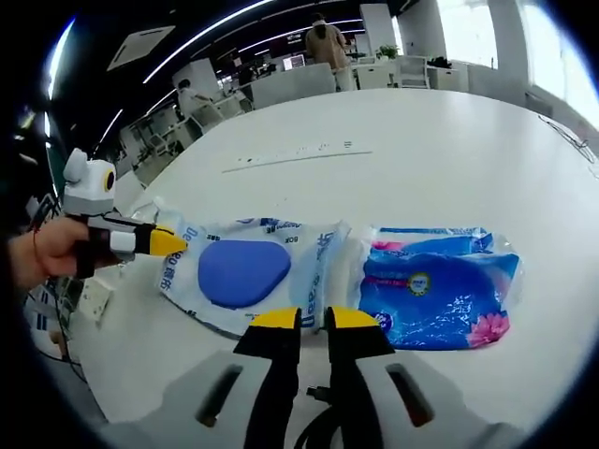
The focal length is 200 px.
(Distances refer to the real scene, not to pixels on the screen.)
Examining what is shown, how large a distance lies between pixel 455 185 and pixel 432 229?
88 millimetres

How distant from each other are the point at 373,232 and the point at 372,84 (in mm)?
2997

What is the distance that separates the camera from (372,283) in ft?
0.435

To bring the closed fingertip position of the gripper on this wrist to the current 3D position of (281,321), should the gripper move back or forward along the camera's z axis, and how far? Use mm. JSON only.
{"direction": "back", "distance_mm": 38}

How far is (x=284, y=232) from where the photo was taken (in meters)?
0.201

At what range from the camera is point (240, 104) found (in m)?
3.074

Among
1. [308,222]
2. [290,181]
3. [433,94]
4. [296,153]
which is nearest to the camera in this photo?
[308,222]

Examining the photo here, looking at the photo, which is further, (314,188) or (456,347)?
(314,188)

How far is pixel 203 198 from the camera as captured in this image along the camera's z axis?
323mm

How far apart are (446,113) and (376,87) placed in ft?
8.565

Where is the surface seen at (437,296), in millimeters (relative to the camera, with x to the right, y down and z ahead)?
(94, 58, 115)

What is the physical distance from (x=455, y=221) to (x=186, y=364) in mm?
303

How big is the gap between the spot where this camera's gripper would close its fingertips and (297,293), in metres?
0.029

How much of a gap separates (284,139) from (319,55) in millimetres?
2330

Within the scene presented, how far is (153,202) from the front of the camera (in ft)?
0.970

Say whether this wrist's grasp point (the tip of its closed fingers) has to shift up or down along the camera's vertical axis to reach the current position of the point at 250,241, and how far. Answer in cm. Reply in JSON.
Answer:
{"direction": "up", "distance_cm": 3.0}

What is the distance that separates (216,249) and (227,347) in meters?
0.110

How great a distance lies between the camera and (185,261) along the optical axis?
0.655 feet

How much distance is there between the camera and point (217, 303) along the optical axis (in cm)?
15.8

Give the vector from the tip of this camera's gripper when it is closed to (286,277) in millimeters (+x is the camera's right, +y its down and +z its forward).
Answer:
(-31, -5, 35)

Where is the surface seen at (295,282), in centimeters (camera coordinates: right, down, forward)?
(-1.2, 5.2, 15.6)

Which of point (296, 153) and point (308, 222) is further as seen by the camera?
point (296, 153)

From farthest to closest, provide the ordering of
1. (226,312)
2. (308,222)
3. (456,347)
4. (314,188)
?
1. (314,188)
2. (308,222)
3. (226,312)
4. (456,347)

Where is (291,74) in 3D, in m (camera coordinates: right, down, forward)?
(-0.096, -0.744, 0.819)

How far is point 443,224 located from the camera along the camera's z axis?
0.166 m

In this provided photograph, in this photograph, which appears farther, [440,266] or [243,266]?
[243,266]

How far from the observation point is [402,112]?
1.327ft
